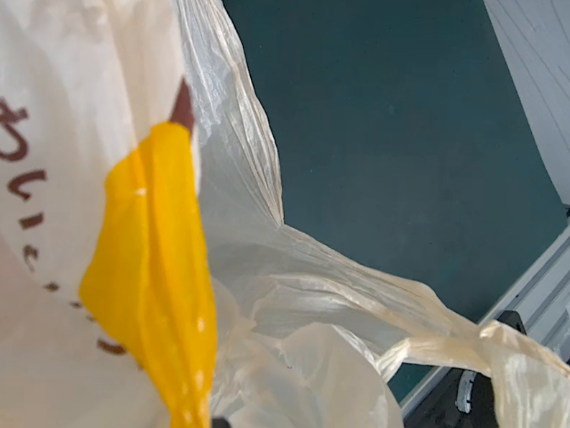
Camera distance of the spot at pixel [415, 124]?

49.0 centimetres.

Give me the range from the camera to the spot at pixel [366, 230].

43.8 centimetres.

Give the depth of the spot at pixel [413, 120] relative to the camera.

49.1 centimetres.

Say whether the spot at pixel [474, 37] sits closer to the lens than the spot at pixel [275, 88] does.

No.

